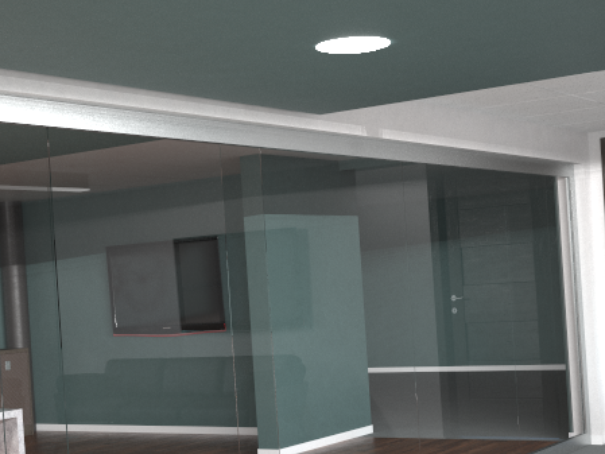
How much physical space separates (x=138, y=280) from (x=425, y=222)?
235 cm

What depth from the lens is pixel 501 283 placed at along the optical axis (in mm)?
7308

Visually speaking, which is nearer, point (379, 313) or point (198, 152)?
point (198, 152)

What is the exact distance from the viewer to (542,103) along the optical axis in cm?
678

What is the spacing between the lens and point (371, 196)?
20.0 ft

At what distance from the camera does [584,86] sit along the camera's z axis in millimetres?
6264

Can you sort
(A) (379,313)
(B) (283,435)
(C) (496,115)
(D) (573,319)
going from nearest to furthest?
(B) (283,435) → (A) (379,313) → (C) (496,115) → (D) (573,319)

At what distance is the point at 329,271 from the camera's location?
18.8ft

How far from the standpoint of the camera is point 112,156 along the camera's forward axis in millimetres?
4553

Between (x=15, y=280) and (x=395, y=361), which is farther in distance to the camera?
(x=395, y=361)

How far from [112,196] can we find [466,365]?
2983 millimetres

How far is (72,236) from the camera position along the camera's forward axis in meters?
4.35

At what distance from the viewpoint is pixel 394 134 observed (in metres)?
6.16

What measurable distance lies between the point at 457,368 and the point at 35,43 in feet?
12.4

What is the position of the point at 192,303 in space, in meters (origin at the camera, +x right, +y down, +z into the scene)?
(-0.45, 0.31, 4.87)

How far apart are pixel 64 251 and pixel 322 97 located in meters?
1.34

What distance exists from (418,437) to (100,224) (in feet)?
8.39

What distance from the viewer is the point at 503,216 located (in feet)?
24.3

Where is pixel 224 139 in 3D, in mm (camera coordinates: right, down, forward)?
(-331, -370, 5101)

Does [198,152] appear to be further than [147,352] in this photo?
Yes

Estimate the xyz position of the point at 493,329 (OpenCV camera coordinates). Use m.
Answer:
(1.15, 0.62, 7.17)

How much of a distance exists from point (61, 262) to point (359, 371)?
204cm

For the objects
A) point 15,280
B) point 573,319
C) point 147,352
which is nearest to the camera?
point 15,280
